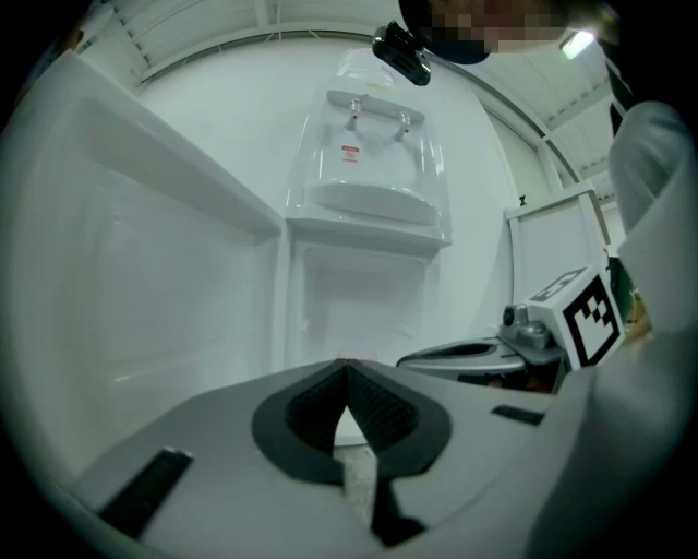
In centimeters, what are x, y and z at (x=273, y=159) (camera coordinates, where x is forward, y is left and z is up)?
(53.4, 29.8, 45.6)

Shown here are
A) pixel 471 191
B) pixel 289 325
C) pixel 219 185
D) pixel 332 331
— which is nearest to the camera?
pixel 219 185

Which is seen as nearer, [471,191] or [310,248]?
[310,248]

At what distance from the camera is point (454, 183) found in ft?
1.985

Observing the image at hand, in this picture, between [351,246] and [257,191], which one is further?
[257,191]

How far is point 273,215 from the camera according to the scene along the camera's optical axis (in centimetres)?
20.5

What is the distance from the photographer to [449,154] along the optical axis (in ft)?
2.138

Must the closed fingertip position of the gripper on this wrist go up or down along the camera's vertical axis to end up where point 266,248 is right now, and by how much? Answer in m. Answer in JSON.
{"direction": "up", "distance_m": 0.094}

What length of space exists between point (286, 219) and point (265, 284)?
0.330ft

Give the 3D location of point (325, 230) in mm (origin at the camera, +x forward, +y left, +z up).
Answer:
(268, 40, 75)

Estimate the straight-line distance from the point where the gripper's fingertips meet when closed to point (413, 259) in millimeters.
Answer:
256

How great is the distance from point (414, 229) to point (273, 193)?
20.06 inches

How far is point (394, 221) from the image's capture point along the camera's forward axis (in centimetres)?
24.7

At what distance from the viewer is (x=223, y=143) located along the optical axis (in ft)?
1.681

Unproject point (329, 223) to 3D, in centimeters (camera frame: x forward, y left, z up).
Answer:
(23.7, 2.9, 7.8)

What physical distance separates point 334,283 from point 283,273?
0.188 metres

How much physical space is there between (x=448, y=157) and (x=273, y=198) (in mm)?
840

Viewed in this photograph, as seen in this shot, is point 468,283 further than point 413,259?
Yes

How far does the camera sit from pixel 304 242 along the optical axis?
26.9 centimetres

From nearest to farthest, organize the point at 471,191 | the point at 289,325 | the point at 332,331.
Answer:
the point at 289,325
the point at 332,331
the point at 471,191

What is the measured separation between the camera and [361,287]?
43.0 centimetres

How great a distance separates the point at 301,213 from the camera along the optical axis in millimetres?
225

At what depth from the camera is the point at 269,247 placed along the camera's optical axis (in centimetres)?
22.6

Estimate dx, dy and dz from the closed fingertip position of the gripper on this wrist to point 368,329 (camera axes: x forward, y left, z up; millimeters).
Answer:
(317, -43, -90)

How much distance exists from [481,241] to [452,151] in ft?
1.752

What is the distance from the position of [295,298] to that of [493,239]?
80.5cm

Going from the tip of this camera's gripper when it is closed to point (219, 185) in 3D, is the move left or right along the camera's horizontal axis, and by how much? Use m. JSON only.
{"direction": "left", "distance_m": 0.127}
